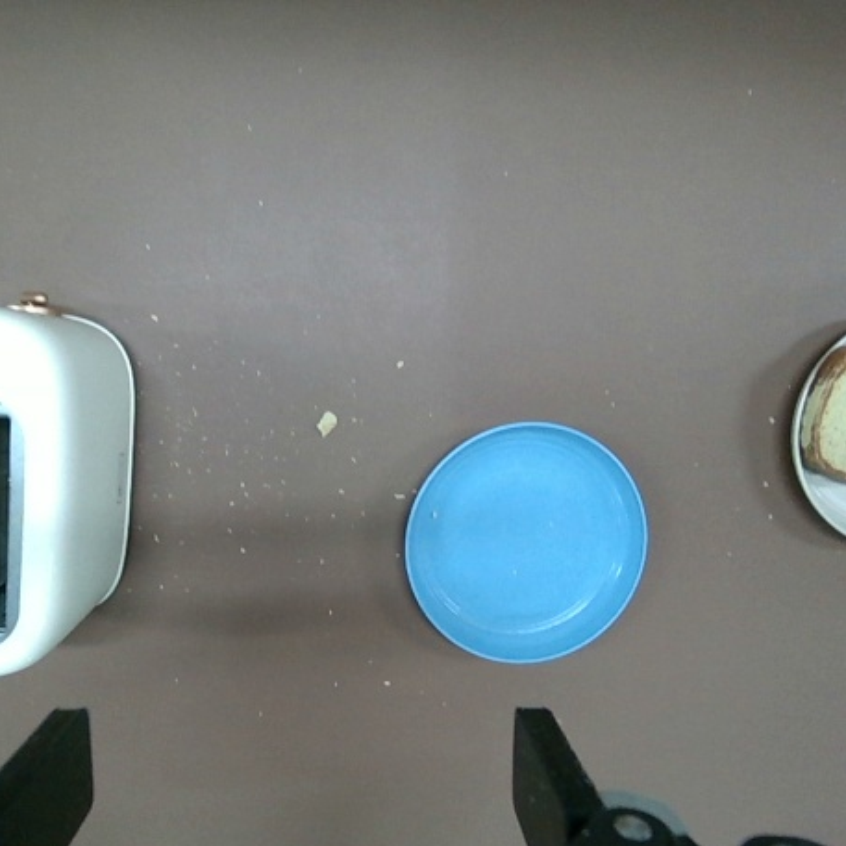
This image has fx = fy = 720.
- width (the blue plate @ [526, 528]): 19.7cm
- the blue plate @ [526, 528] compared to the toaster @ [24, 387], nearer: the toaster
